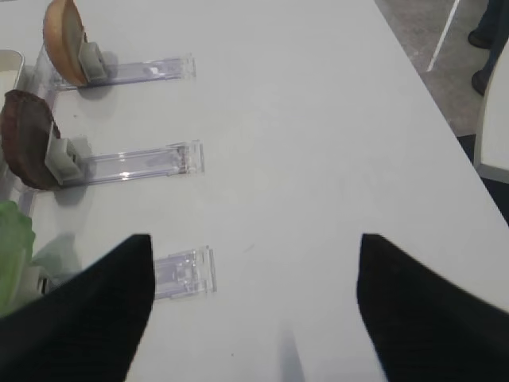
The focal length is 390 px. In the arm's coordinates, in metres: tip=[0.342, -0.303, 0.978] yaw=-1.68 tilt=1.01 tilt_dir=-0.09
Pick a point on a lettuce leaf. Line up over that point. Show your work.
Lettuce leaf: at (12, 247)
Where the gripper would land: (263, 378)
Offset right in the image ≈ -0.185 m
Offset up in the image ≈ 0.079 m
Image right, in the arm's axes = (cos(yaw), sin(yaw)) = (cos(-1.68), sin(-1.68)) = (-0.109, -0.994)
Image up, in the arm's axes = (-sin(yaw), cos(yaw)) = (0.994, -0.109)
Move = offset right × image right + offset up × image up = -0.185 × (-0.109, -0.994) + 0.079 × (0.994, -0.109) = (0.099, 0.175) m
New position = tip + move = (0.342, -0.303) + (0.099, 0.175) = (0.441, -0.128) m
Distance to move = √(0.099² + 0.175²) = 0.201 m
Lined up before moving (within 0.02 m)? 0.201 ≥ 0.02, so no
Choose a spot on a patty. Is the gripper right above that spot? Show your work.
Patty: at (24, 151)
Where the gripper would land: (263, 378)
Offset right in the image ≈ -0.195 m
Offset up in the image ≈ 0.159 m
Image right, in the arm's axes = (cos(yaw), sin(yaw)) = (cos(-1.68), sin(-1.68)) = (-0.109, -0.994)
Image up, in the arm's axes = (-sin(yaw), cos(yaw)) = (0.994, -0.109)
Move = offset right × image right + offset up × image up = -0.195 × (-0.109, -0.994) + 0.159 × (0.994, -0.109) = (0.179, 0.176) m
New position = tip + move = (0.342, -0.303) + (0.179, 0.176) = (0.521, -0.127) m
Distance to move = √(0.179² + 0.176²) = 0.251 m
Lined up (within 0.02 m)? 0.251 ≥ 0.02, so no
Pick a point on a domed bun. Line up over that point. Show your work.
Domed bun: at (64, 40)
Where the gripper would land: (263, 378)
Offset right in the image ≈ -0.202 m
Offset up in the image ≈ 0.306 m
Image right, in the arm's axes = (cos(yaw), sin(yaw)) = (cos(-1.68), sin(-1.68)) = (-0.109, -0.994)
Image up, in the arm's axes = (-sin(yaw), cos(yaw)) = (0.994, -0.109)
Move = offset right × image right + offset up × image up = -0.202 × (-0.109, -0.994) + 0.306 × (0.994, -0.109) = (0.326, 0.167) m
New position = tip + move = (0.342, -0.303) + (0.326, 0.167) = (0.668, -0.136) m
Distance to move = √(0.326² + 0.167²) = 0.366 m
Lined up before moving (within 0.02 m)? 0.366 ≥ 0.02, so no
